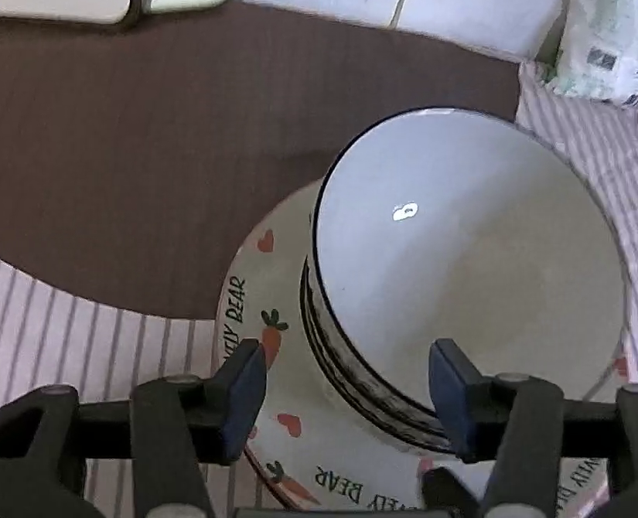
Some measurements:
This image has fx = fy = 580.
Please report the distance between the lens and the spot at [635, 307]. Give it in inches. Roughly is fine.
14 inches

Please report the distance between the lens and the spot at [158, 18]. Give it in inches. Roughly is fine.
16 inches

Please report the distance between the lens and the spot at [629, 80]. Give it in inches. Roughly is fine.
17 inches

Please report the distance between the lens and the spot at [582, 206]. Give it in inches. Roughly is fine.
8 inches

